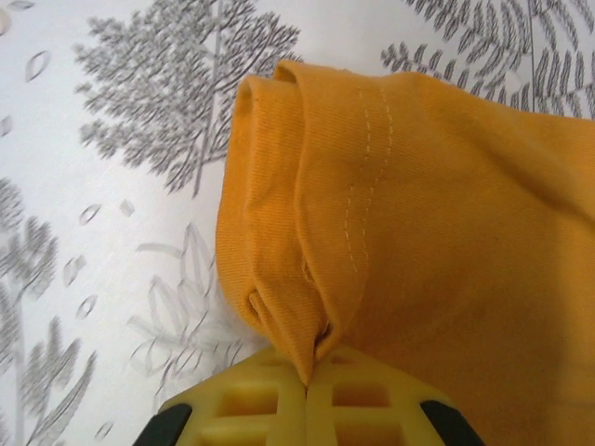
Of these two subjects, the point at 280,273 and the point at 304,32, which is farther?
the point at 304,32

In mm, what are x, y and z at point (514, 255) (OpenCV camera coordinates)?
(61, 9, 103)

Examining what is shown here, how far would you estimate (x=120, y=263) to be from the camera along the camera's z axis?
3.82 inches

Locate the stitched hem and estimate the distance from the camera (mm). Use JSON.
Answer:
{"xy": [358, 214], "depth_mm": 82}

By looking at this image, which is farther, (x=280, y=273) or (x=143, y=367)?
(x=143, y=367)

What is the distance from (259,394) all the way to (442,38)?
0.109 meters

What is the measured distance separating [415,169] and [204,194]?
0.183ft

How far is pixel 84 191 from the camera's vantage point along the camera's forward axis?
9.5 cm

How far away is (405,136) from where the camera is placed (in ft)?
0.273

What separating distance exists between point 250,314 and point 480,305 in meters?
0.066

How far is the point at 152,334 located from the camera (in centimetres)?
9.9

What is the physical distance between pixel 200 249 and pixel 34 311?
46mm

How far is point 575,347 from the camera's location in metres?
0.107

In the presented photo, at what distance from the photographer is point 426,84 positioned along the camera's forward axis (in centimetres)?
9.6

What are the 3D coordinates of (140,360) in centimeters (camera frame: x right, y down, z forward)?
(-4.4, 3.8, 9.9)

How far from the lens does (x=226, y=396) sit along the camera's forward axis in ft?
0.225

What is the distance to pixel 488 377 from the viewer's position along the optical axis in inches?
4.08
